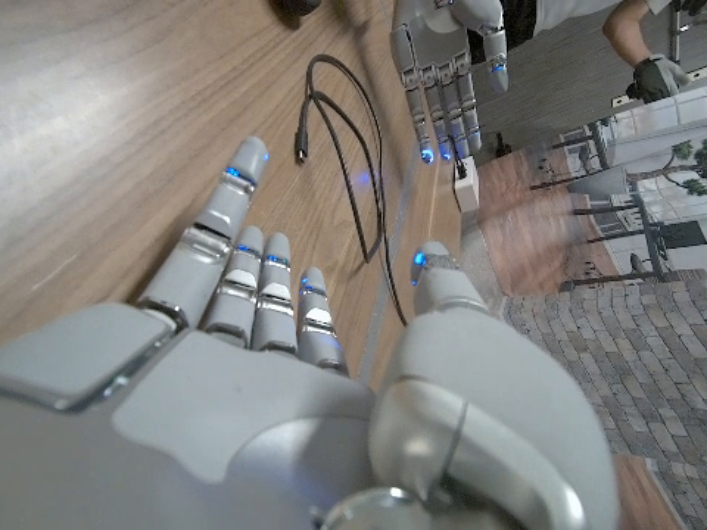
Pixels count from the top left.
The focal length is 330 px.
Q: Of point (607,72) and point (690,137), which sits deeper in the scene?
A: Point (607,72) is the farther one.
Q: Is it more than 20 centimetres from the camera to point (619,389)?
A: Yes
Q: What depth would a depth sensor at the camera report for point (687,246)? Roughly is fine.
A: Looks like 58 centimetres.
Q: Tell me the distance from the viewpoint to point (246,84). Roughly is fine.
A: Maybe 23 centimetres.
